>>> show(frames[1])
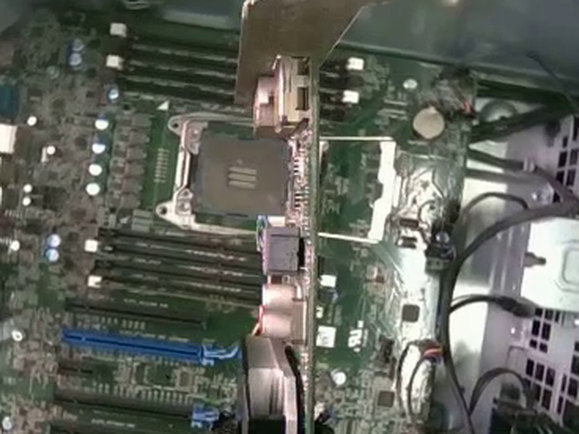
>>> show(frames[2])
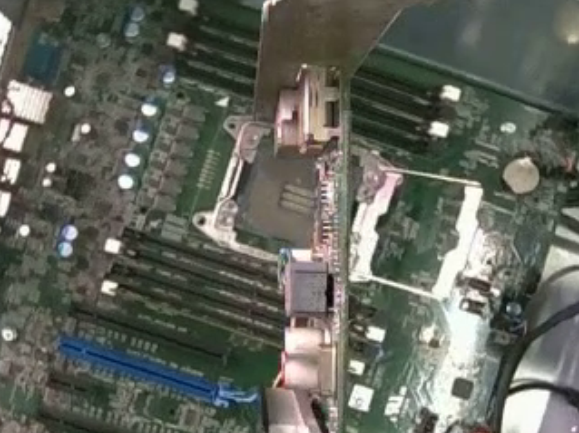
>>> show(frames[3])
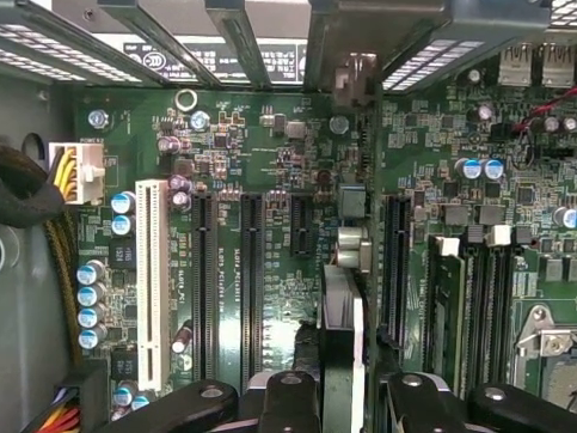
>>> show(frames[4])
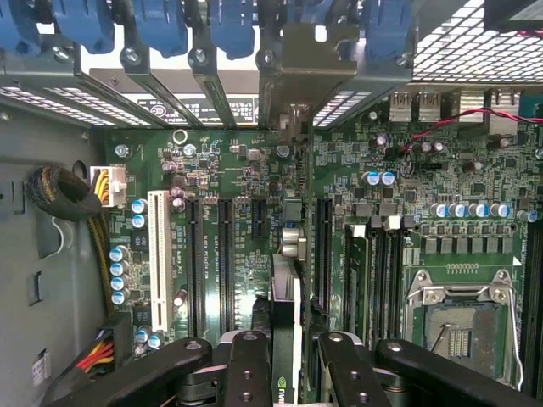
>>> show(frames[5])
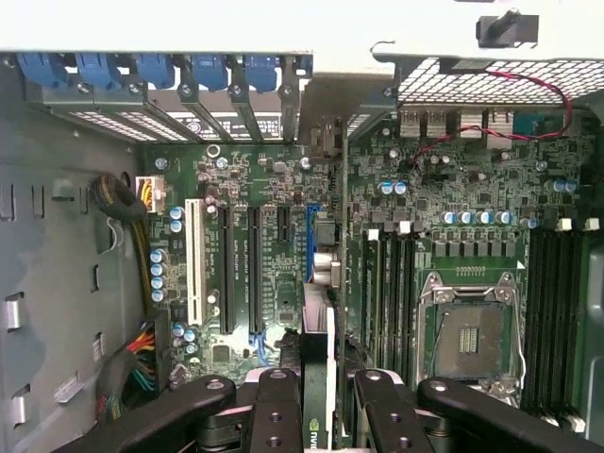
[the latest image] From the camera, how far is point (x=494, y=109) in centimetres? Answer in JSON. {"value_cm": 23.0}
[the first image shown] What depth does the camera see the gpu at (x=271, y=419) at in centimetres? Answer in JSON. {"value_cm": 12.5}
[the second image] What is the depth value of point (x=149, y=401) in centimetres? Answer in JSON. {"value_cm": 38.7}
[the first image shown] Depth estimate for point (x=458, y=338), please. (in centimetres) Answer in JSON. {"value_cm": 42.1}
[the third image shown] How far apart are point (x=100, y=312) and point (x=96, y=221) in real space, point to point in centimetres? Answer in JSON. {"value_cm": 3.8}
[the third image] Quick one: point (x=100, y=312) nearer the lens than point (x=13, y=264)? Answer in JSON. {"value": false}
